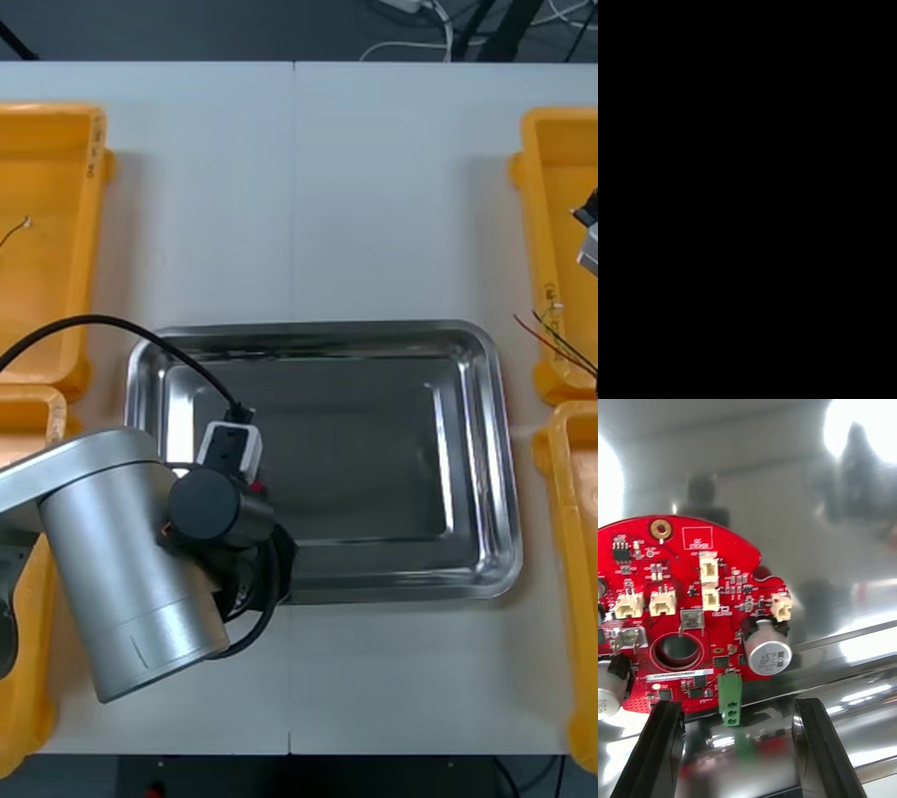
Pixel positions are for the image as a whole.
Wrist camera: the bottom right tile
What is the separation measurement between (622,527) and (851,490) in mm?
88

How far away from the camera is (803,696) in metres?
0.123

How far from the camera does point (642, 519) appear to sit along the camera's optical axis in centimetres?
7.5

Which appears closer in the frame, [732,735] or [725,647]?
[725,647]

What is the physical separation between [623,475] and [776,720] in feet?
0.417

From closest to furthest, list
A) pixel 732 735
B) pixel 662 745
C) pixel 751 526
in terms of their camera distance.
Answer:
pixel 662 745, pixel 751 526, pixel 732 735

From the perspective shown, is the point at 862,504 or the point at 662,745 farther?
the point at 862,504

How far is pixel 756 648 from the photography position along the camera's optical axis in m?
0.084

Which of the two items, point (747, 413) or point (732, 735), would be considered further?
point (732, 735)

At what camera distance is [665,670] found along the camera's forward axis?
102 mm

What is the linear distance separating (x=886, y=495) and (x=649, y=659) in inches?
4.70

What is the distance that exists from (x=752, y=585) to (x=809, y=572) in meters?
0.031

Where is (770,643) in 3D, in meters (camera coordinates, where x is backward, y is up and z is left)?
(-0.083, -0.017, -0.010)

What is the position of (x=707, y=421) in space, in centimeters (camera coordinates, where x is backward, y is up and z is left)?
(-8.5, 6.0, 1.2)

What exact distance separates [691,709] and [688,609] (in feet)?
0.180

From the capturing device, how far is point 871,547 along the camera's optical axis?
10.8cm

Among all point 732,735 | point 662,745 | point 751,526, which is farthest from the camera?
point 732,735

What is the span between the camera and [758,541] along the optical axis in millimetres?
100

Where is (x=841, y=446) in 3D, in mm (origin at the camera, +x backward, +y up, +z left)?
(-94, 57, -39)

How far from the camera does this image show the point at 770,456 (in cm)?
9.2

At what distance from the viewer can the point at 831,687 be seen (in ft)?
0.408

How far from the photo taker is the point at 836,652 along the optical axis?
121 mm

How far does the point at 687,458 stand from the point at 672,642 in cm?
7.0
